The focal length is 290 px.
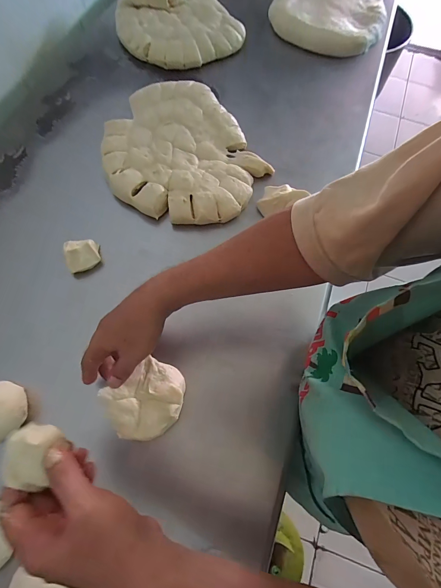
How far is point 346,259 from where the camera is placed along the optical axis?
0.831ft

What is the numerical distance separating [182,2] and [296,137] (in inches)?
17.46

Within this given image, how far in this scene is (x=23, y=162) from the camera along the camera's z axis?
50.8 cm

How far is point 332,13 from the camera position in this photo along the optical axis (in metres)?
0.712

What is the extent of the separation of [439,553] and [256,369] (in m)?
0.393

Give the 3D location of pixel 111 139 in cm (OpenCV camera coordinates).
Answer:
(-19.9, -28.3, 53.8)

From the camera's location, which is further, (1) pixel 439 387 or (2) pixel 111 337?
(2) pixel 111 337

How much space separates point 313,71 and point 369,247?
2.168ft

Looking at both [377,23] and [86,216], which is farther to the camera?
[377,23]

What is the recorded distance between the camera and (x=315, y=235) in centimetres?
25.7

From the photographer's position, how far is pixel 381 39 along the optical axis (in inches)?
28.74

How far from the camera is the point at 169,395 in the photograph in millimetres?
369

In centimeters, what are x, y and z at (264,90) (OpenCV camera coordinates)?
(10.2, -47.2, 68.2)

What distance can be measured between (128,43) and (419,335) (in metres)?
0.786

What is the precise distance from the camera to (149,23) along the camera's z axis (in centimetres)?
65.6

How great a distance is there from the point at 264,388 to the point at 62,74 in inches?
31.17

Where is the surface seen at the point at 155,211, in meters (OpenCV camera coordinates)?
(-0.111, -0.140, 0.498)

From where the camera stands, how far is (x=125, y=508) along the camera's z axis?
23.8 centimetres

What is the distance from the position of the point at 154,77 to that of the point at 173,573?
2.625ft

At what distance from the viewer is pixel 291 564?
89.5cm

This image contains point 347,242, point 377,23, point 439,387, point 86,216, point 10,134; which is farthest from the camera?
point 377,23

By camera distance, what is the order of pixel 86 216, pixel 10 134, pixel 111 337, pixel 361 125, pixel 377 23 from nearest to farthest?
1. pixel 111 337
2. pixel 86 216
3. pixel 10 134
4. pixel 361 125
5. pixel 377 23
